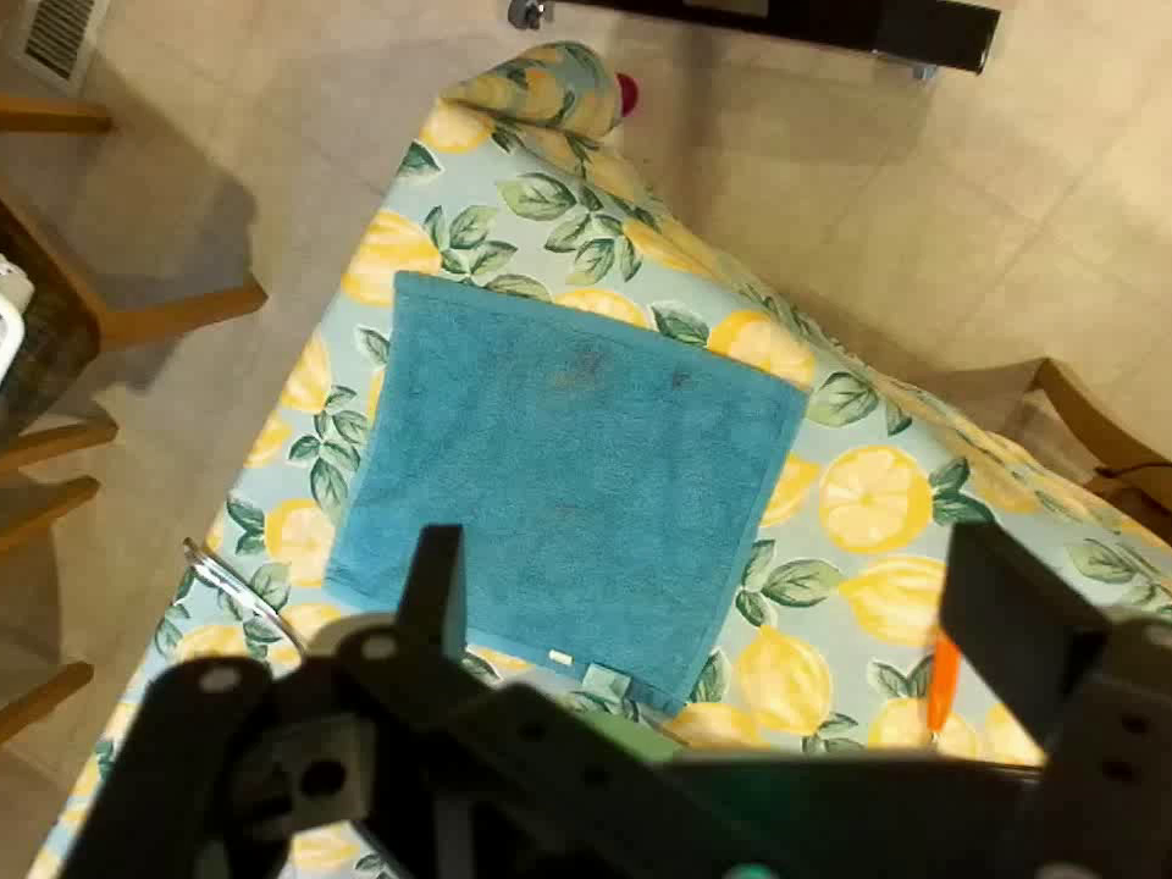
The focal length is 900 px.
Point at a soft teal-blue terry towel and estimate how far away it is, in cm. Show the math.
Position in the image: (581, 437)
Endpoints: (374, 425), (748, 551)
Apparent span = sqrt((748 - 374)^2 + (551 - 425)^2) = 395 px
Physical span: about 29.9 cm
Distance from the camera = focal length * physical span / apparent span = 900 * 29.9 / 395 = 68.1 cm
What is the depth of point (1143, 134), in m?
1.111
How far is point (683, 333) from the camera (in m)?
0.619
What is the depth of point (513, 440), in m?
0.673
